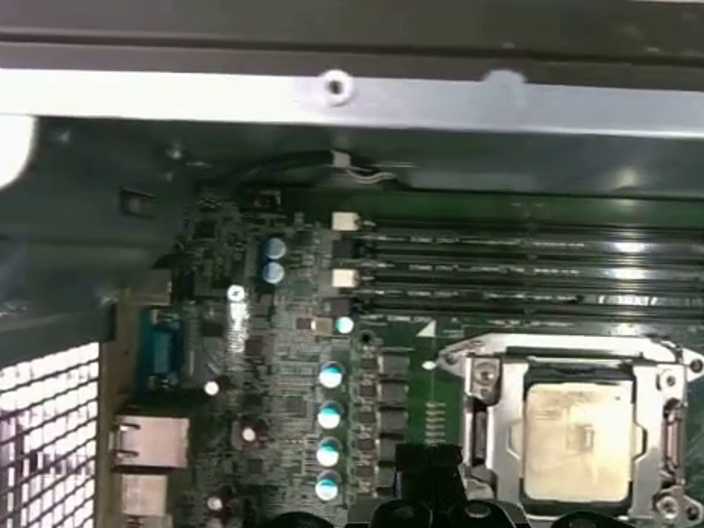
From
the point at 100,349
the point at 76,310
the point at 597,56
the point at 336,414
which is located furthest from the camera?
the point at 336,414

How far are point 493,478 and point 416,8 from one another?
0.19m

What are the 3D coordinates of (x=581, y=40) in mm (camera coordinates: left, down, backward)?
(-31, -30, -78)

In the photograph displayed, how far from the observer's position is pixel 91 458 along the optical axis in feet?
0.64

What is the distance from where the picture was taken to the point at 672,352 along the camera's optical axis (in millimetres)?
221

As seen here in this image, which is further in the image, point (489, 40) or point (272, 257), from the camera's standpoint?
point (272, 257)

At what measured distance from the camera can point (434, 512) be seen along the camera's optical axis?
0.12m

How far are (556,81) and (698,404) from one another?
195 mm

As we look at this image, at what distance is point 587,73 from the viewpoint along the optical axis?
0.258 ft

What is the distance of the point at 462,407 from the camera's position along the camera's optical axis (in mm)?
228

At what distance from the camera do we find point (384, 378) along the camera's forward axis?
227 millimetres

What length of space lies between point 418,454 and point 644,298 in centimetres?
12.4

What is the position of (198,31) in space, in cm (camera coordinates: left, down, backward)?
(2.1, -3.2, -8.1)

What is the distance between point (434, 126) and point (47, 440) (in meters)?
0.15

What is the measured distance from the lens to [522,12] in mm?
78

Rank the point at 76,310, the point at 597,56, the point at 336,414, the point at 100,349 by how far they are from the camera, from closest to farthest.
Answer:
the point at 597,56, the point at 76,310, the point at 100,349, the point at 336,414

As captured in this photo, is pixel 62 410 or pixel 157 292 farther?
pixel 157 292

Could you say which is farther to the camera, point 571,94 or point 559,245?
point 559,245

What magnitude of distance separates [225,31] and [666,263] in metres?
0.20

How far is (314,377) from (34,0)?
0.17 m

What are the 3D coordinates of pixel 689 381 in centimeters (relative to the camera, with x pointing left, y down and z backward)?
(-12.9, 4.5, -22.4)

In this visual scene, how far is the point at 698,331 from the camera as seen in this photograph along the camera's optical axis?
22.3 cm

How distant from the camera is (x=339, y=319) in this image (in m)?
0.22
